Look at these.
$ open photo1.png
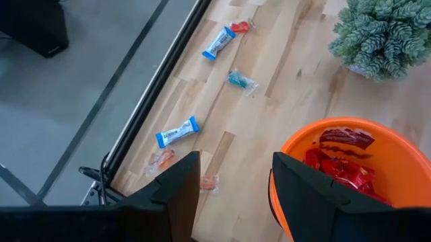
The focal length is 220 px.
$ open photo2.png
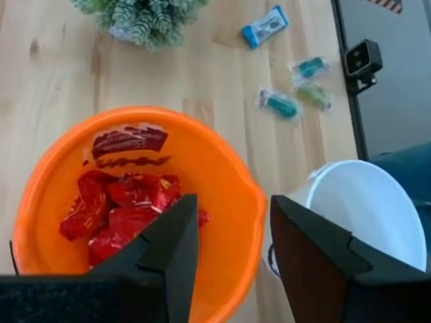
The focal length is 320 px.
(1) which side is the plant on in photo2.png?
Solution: left
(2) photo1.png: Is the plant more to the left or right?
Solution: right
